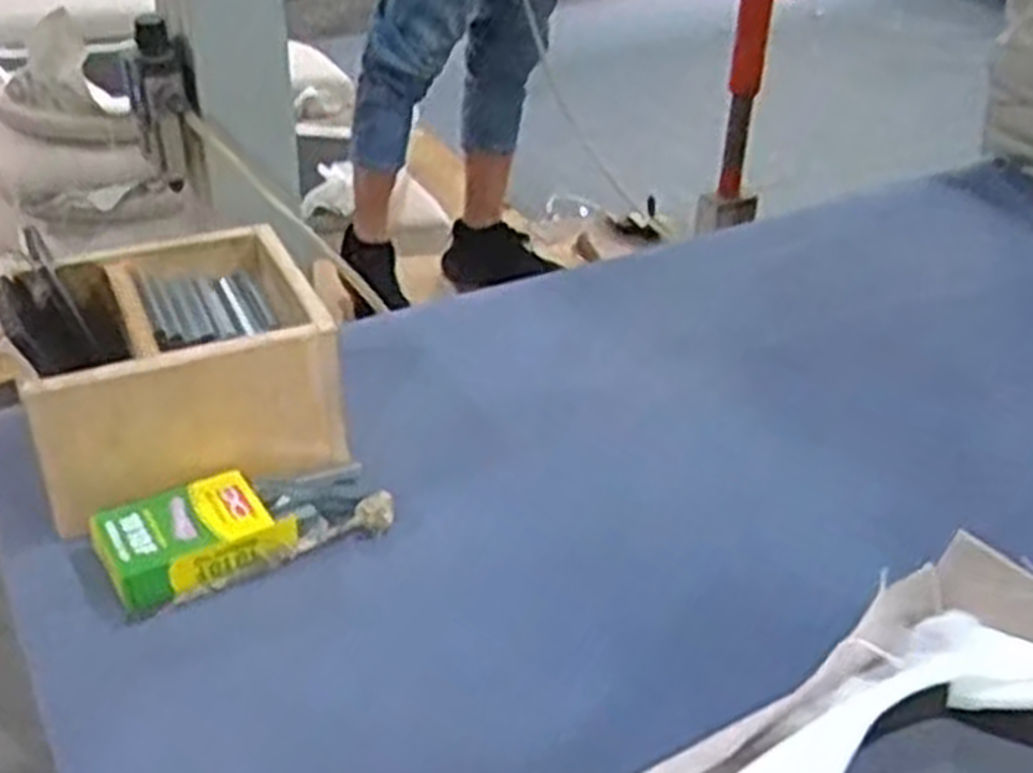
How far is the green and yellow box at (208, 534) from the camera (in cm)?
81.5
